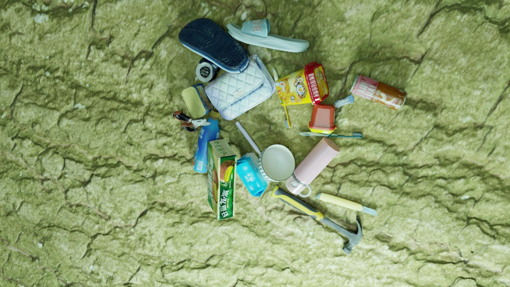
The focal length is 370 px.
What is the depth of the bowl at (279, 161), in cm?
115.0
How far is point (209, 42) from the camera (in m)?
1.040
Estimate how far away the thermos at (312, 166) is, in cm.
113.1
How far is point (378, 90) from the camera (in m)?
0.996
